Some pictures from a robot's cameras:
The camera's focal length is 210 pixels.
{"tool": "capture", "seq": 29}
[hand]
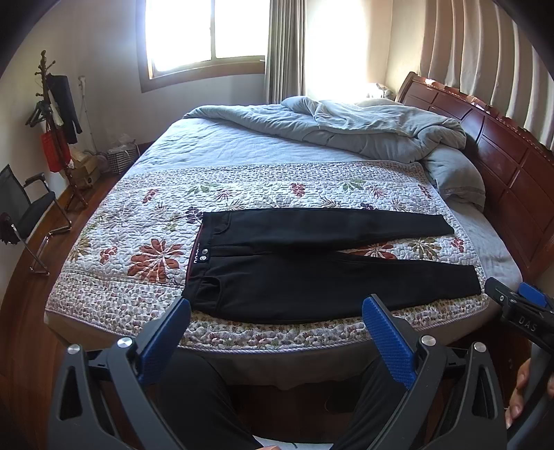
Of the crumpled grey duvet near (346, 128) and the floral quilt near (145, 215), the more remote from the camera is the crumpled grey duvet.
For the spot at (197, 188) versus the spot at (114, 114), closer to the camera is the spot at (197, 188).
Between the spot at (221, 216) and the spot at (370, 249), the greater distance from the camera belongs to the spot at (221, 216).
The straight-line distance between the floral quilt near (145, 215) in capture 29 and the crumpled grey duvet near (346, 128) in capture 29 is 105.5 centimetres.
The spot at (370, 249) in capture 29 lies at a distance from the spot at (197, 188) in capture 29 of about 68.2 centimetres.
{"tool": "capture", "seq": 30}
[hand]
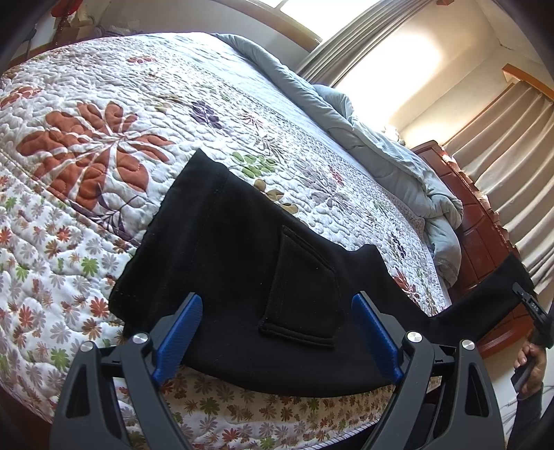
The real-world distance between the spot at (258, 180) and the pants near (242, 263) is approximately 17.1 centimetres.
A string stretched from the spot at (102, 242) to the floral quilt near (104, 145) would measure 10.9 centimetres.
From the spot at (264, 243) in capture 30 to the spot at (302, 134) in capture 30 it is 58.9 centimetres.
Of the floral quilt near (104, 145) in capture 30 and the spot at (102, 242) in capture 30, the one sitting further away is the floral quilt near (104, 145) in capture 30.
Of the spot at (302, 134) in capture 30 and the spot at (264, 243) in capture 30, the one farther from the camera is the spot at (302, 134) in capture 30.
